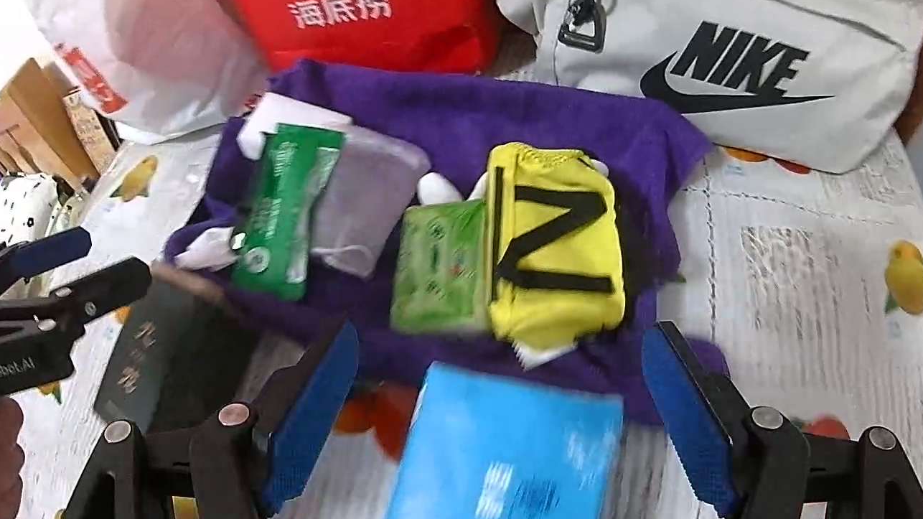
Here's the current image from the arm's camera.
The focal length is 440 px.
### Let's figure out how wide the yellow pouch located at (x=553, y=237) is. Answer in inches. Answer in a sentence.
From the image, the width of the yellow pouch located at (x=553, y=237) is estimated at 2.7 in.

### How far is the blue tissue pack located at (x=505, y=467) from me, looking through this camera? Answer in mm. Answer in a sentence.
The blue tissue pack located at (x=505, y=467) sits 154 mm from the camera.

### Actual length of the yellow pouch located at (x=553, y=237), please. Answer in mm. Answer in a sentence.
The object referred to as the yellow pouch located at (x=553, y=237) is roughly 106 mm long.

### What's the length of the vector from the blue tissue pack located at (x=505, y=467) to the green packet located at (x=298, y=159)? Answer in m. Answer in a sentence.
The blue tissue pack located at (x=505, y=467) and the green packet located at (x=298, y=159) are 0.241 m apart.

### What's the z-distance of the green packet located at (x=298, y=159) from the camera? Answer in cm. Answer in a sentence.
The camera sees the green packet located at (x=298, y=159) at a depth of 28.8 cm.

